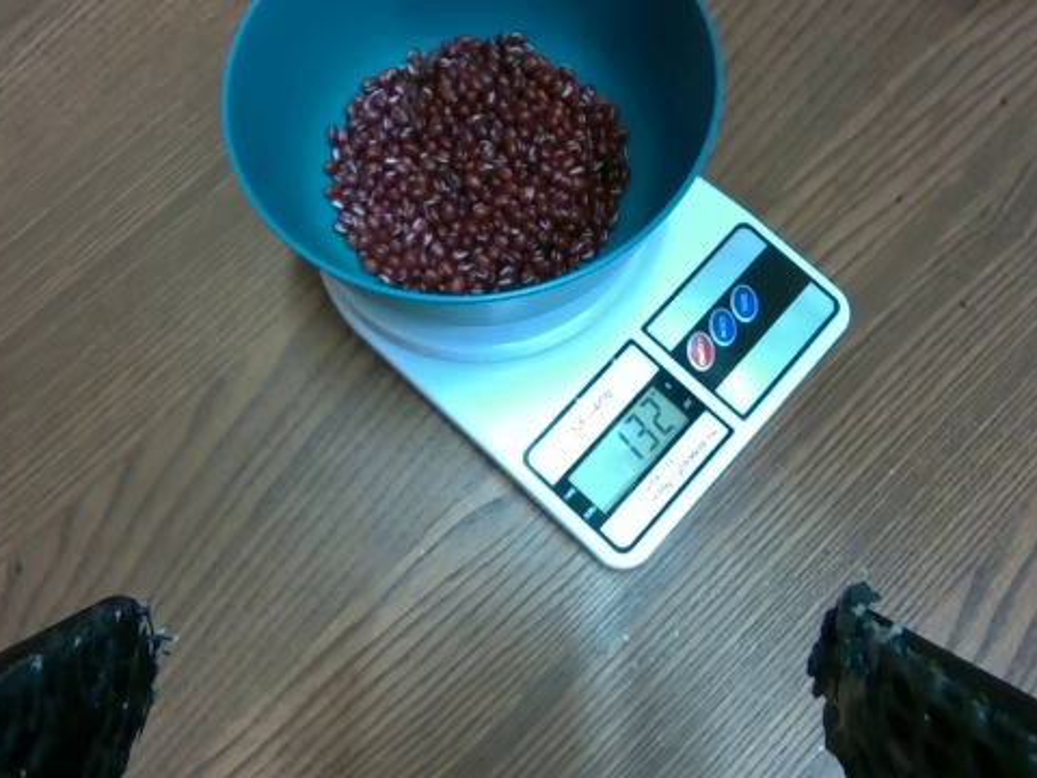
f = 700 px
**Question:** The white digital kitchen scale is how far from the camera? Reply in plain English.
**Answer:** Close to 280 mm.

